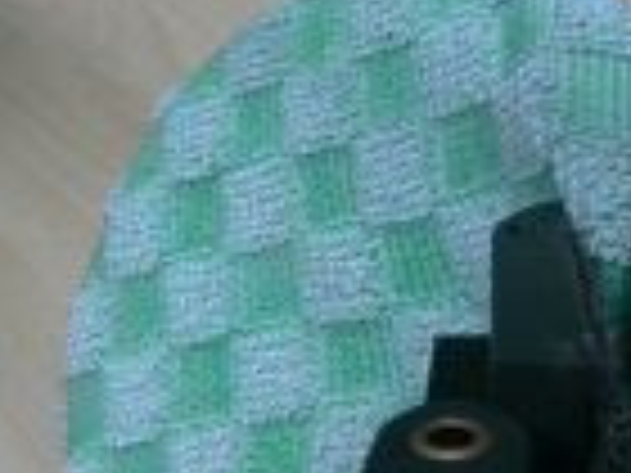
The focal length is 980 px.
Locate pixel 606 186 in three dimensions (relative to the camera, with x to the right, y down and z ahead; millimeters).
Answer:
(32, -5, 105)

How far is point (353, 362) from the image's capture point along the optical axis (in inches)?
5.23

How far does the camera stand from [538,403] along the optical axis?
7.5 centimetres

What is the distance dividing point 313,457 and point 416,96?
0.052m

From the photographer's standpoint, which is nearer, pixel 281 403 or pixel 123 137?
pixel 281 403

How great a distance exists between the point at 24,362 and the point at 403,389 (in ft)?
0.715

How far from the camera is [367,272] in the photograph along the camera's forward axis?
13.7 cm

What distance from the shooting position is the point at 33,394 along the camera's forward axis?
0.313m

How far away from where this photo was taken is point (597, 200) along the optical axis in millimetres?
104

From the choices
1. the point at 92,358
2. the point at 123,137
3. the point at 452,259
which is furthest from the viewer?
the point at 123,137

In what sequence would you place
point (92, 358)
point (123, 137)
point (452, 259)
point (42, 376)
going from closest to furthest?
point (452, 259) < point (92, 358) < point (42, 376) < point (123, 137)

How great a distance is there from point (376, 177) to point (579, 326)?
65mm

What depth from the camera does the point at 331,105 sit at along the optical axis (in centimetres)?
15.3

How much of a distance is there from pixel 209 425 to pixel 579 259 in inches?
2.84

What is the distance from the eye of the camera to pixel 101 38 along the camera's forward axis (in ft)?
1.308

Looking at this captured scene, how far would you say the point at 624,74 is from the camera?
0.112m

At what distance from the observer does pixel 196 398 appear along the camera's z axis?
151 millimetres

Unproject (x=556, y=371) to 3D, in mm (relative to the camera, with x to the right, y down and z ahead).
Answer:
(19, 10, 74)

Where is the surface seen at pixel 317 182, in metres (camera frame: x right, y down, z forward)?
(0.001, -0.008, 0.150)

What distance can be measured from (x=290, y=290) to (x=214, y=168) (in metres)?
0.031

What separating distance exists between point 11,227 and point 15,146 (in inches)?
1.46
